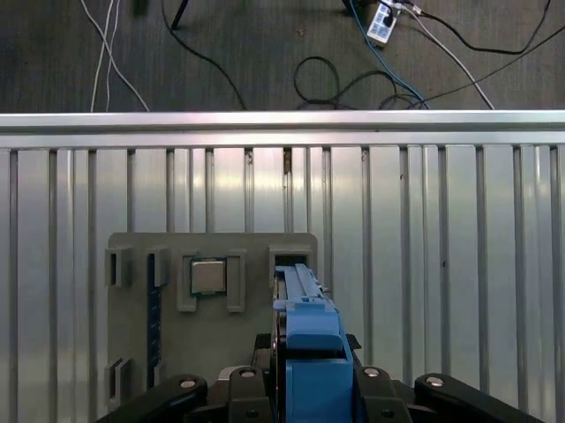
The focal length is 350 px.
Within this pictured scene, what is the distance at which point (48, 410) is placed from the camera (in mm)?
350

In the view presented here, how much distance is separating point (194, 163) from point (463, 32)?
1297 millimetres

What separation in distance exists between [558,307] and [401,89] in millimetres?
1026

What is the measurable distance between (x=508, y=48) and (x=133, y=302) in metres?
1.485

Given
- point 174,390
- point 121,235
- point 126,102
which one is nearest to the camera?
point 174,390

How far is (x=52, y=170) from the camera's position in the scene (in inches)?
14.13

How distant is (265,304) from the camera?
1.131 ft

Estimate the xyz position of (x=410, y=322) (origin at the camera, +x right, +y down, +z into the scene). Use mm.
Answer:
(133, 110, 358)

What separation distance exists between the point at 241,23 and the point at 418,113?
3.491ft

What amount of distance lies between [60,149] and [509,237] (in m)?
0.473

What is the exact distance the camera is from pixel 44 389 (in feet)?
1.149

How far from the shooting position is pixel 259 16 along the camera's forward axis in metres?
1.217

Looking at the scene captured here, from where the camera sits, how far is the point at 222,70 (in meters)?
1.215

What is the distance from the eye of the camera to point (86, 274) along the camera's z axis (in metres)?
0.354

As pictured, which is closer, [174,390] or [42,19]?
[174,390]

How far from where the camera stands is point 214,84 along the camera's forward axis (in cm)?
121.4

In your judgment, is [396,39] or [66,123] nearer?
[66,123]

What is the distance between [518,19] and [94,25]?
4.953ft

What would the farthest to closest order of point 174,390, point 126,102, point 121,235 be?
point 126,102, point 121,235, point 174,390

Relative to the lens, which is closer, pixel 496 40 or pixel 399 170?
pixel 399 170

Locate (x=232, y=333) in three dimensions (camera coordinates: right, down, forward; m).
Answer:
(-0.047, 0.116, 0.343)

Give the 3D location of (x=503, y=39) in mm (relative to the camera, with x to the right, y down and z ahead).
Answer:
(800, -632, 1240)

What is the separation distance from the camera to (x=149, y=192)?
0.356m
